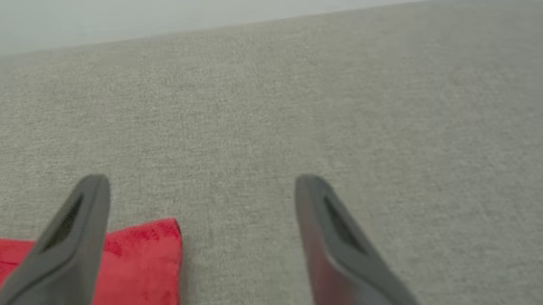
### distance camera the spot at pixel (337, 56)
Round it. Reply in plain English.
Close to 34 cm.

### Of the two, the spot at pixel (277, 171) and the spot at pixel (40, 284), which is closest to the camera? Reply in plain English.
The spot at pixel (40, 284) is closer.

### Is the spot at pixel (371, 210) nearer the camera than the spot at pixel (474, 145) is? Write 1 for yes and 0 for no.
1

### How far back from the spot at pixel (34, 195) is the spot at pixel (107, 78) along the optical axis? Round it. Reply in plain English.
10 cm more distance.

